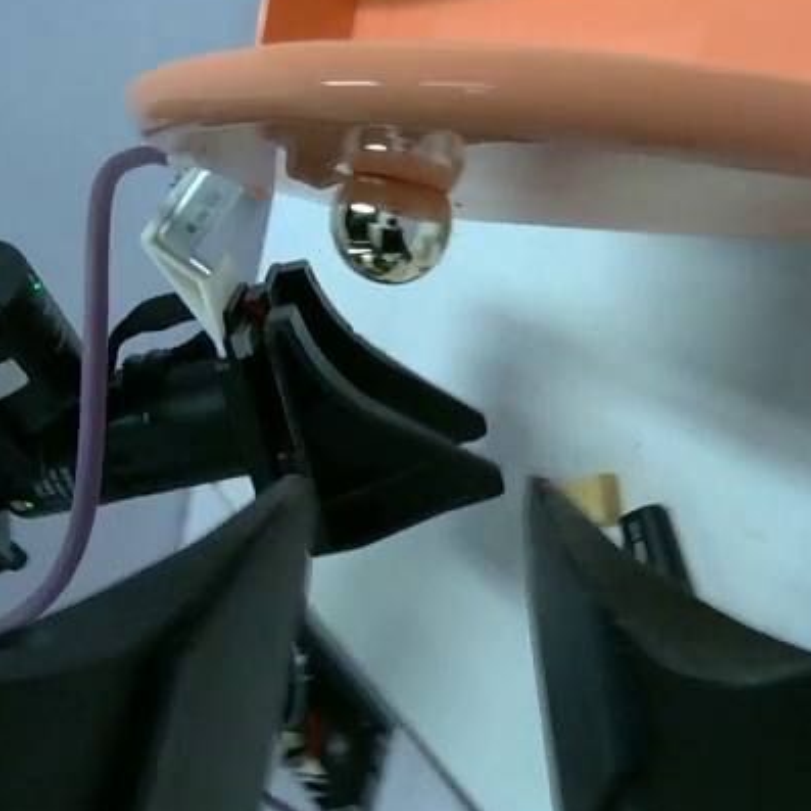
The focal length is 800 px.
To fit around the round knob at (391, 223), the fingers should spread 22 mm.
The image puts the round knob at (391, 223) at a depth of 145 mm.
